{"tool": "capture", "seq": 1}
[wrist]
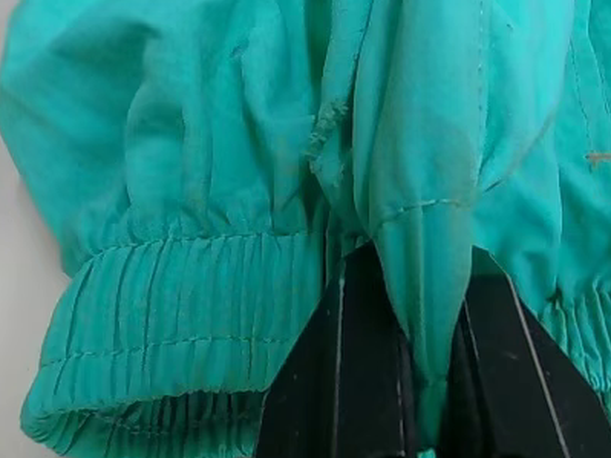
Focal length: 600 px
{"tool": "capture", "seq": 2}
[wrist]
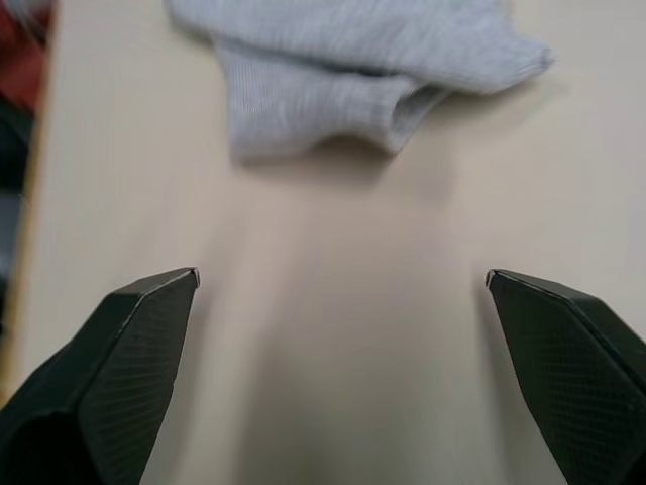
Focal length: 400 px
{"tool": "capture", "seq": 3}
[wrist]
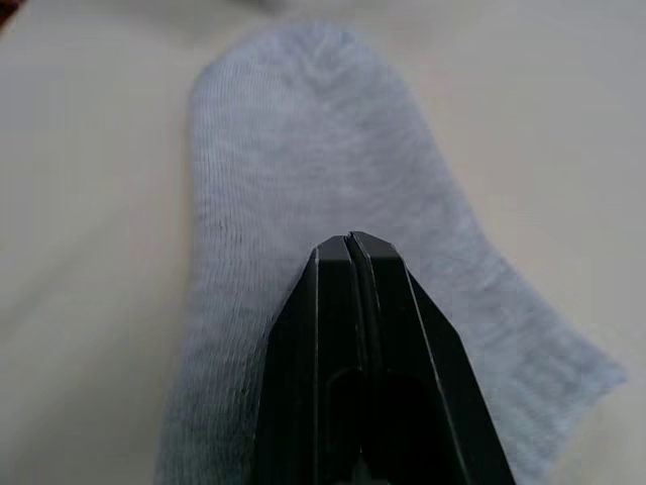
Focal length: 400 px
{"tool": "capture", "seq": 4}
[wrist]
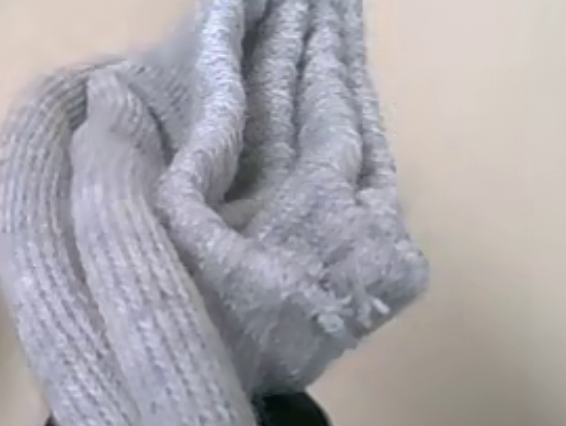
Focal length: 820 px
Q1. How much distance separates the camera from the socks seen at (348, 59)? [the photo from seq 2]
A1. Approx. 0.15 m.

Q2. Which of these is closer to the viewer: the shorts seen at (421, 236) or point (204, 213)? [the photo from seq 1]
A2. The shorts seen at (421, 236).

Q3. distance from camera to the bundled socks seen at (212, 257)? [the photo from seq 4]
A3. Approx. 0.07 m.

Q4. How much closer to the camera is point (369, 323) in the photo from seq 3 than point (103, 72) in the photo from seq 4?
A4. 0.03 m.

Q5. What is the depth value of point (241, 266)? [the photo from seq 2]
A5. Approx. 0.12 m.

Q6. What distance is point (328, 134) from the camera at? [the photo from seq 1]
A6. Approx. 0.10 m.

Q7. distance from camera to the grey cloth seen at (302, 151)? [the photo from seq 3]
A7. Approx. 0.11 m.

